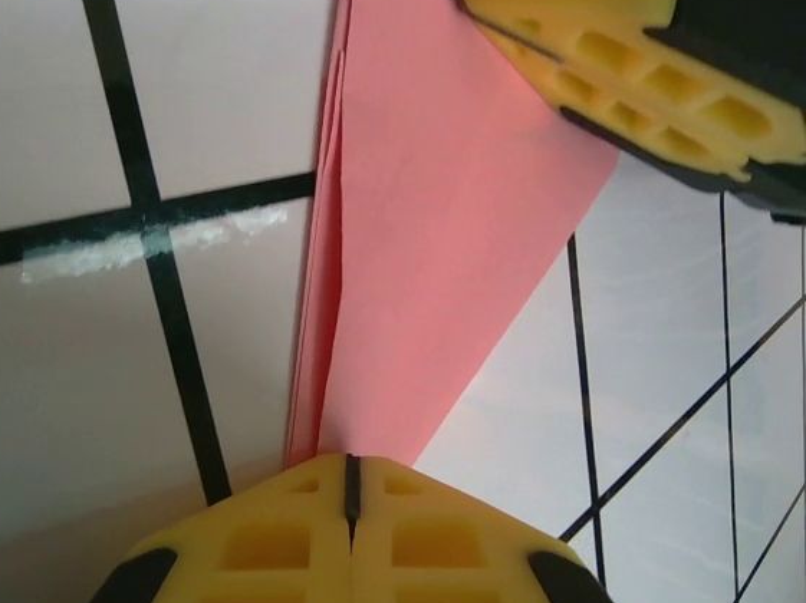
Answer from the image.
- If the right half of the photo were blacked out, could you still see the faint white scuff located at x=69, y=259?
- Yes
- In a vertically flipped version of this photo, is the faint white scuff on the left or right?
- Left
